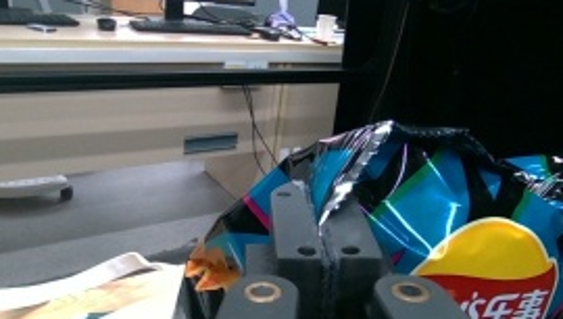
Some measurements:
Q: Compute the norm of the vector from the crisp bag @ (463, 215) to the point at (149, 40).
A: 143 cm
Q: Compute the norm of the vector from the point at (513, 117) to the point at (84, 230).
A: 154 cm
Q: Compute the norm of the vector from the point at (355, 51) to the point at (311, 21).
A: 93 cm
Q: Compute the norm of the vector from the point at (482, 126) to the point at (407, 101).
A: 25 cm
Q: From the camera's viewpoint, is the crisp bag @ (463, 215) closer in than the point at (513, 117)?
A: yes
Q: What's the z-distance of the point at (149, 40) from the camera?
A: 142 cm
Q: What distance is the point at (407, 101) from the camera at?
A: 159 cm
